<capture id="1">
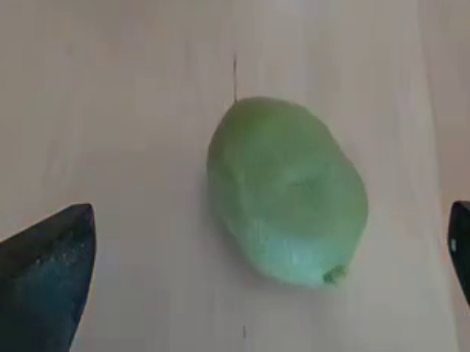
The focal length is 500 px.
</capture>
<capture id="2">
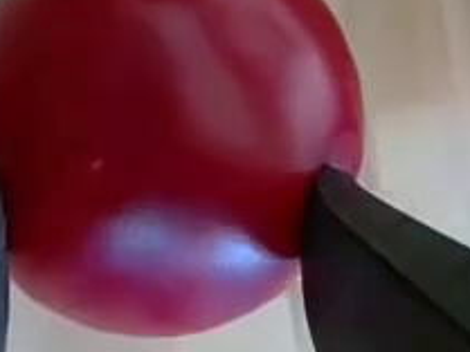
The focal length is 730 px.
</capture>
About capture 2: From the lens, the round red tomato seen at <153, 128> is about 9.6 centimetres away.
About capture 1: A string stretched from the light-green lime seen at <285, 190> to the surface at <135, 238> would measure 5.8 centimetres.
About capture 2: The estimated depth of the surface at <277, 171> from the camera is 10.1 centimetres.
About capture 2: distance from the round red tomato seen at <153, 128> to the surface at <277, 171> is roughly 1.8 centimetres
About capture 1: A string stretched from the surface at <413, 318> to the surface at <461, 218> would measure 7.3 centimetres.
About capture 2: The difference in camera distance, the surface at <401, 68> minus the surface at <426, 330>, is 22.5 centimetres.
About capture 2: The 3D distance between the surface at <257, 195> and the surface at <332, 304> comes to 1.6 centimetres.
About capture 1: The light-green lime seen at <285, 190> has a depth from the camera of 13.9 centimetres.
